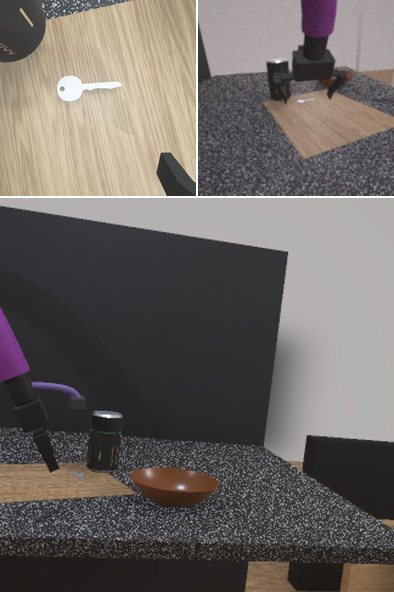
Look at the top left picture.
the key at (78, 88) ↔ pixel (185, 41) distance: 102mm
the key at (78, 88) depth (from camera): 132mm
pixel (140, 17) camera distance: 141mm
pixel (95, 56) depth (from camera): 137mm
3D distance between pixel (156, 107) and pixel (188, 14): 89mm
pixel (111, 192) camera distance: 130mm
